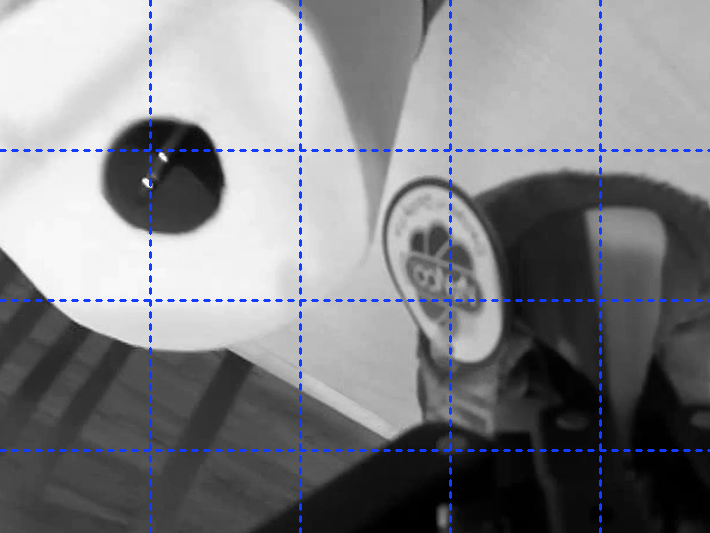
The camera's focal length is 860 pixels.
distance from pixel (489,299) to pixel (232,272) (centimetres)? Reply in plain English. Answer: As the crow flies, pixel (489,299) to pixel (232,272) is 17.8cm.
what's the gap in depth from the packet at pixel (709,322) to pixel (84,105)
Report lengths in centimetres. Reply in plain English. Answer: How much farther pixel (84,105) is than the packet at pixel (709,322) from the camera: 13.9cm.
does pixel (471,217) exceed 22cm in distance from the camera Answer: nope
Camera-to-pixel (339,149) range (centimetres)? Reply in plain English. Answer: The estimated depth of pixel (339,149) from the camera is 28.2cm.
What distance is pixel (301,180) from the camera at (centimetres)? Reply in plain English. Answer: Pixel (301,180) sits 28.8cm from the camera.
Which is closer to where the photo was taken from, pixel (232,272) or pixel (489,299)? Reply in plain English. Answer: From the camera's viewpoint, the closer of pixel (232,272) and pixel (489,299) is pixel (489,299).
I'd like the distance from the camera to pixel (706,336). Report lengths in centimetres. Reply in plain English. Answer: The camera is separated from pixel (706,336) by 14.4cm.
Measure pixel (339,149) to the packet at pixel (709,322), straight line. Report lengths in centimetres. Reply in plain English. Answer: In the real scene, pixel (339,149) and the packet at pixel (709,322) are separated by 15.9cm, point to point.
